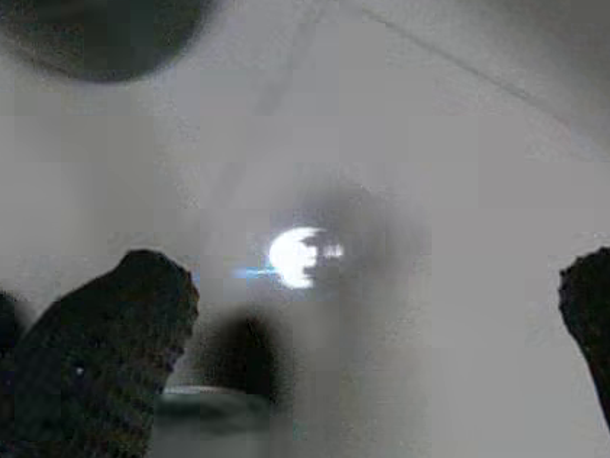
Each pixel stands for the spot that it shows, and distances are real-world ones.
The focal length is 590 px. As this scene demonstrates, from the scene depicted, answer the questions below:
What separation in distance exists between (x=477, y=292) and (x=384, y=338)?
0.335ft

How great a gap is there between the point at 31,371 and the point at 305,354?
517mm

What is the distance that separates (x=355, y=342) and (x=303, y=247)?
0.107m

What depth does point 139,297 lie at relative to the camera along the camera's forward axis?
0.085 m

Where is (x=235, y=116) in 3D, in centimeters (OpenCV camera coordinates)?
(-6.9, -11.1, 58.1)

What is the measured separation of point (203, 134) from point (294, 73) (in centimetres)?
10.9

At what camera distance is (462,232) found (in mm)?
570

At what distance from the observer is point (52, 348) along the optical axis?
70 millimetres

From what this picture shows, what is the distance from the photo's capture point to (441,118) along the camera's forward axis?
1.883 feet

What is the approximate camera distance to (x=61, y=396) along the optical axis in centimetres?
6.5

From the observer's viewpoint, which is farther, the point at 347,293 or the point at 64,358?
the point at 347,293

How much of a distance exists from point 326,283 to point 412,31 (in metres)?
0.265

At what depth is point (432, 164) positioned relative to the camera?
1.882ft

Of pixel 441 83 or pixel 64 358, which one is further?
pixel 441 83

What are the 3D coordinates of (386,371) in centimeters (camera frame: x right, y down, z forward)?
(7.9, 13.9, 57.0)

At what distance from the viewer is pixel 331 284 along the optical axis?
574 millimetres

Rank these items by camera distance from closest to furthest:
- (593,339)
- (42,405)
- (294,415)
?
(42,405) < (593,339) < (294,415)

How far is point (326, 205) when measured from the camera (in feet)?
1.893

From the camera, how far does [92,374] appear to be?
0.069 m

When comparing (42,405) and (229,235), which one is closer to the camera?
(42,405)

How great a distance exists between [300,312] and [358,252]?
0.081 metres

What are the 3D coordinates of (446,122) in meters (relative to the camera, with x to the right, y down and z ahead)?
(0.140, -0.106, 0.574)

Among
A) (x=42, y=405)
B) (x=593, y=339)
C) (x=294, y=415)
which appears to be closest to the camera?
(x=42, y=405)
